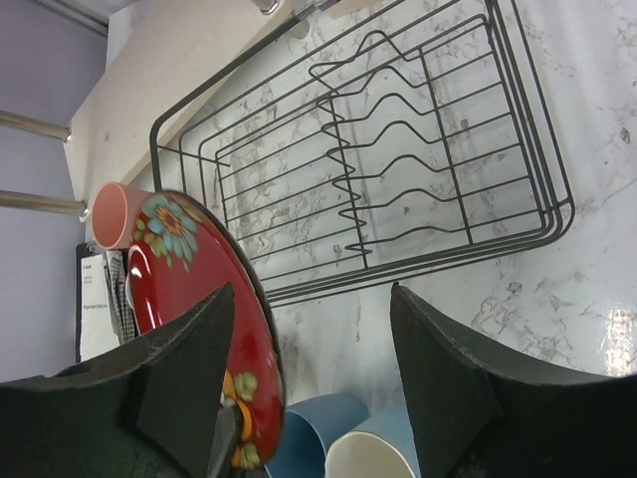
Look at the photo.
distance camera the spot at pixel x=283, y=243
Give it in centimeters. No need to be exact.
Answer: 50 centimetres
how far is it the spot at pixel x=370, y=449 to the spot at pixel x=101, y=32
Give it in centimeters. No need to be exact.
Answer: 92 centimetres
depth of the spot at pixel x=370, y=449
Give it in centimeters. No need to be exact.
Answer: 33 centimetres
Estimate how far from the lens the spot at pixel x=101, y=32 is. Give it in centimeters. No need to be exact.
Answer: 81 centimetres
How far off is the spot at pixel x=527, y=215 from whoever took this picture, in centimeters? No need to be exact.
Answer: 35 centimetres
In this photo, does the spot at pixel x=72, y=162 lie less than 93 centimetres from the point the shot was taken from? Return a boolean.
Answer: true
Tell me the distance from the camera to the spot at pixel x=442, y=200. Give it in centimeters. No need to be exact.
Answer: 39 centimetres
